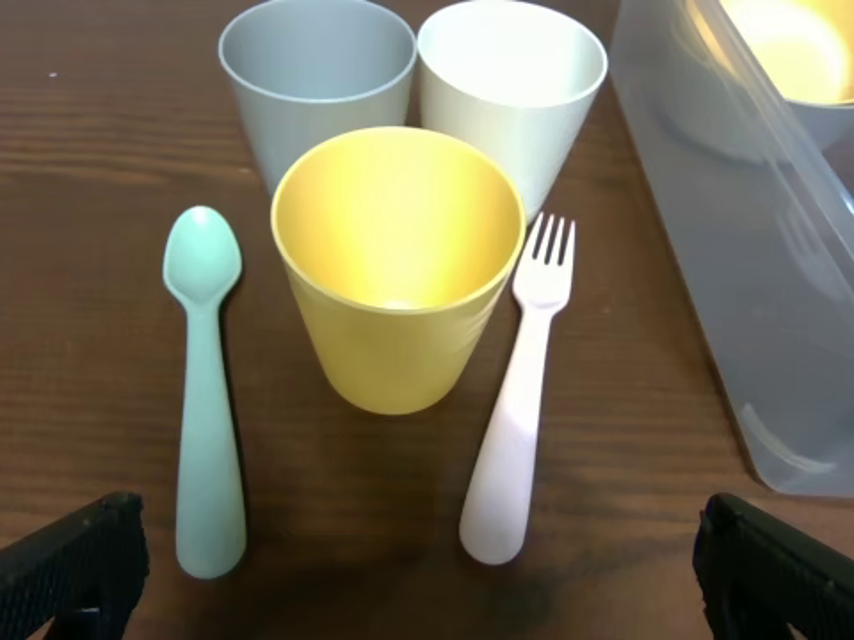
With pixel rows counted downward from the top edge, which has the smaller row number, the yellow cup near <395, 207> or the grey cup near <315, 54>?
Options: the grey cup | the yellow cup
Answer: the grey cup
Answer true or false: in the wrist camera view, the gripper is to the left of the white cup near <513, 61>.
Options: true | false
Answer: true
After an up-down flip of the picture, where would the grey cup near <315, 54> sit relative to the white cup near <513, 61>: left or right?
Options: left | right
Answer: left
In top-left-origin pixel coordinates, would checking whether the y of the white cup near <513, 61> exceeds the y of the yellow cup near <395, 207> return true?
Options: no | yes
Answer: no
